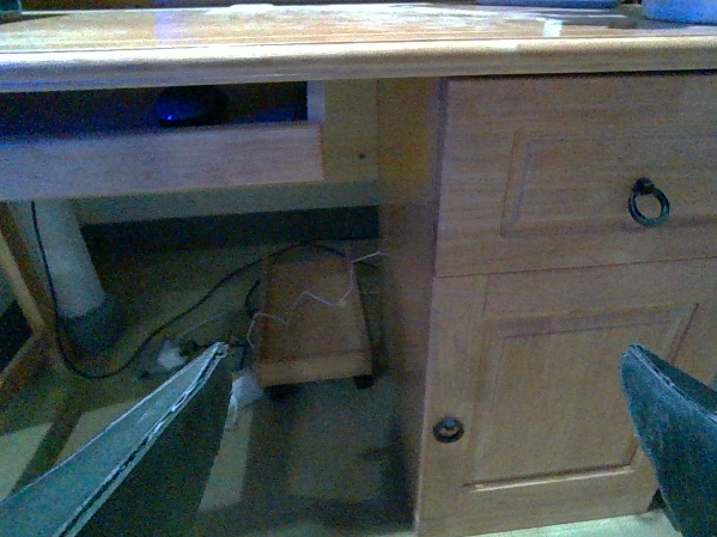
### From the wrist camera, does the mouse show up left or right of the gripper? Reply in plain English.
The mouse is positioned to the gripper's left.

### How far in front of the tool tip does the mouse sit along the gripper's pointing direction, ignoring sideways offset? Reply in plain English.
In the gripper's forward direction, the gap from the tips to the mouse measures 12.2 inches.

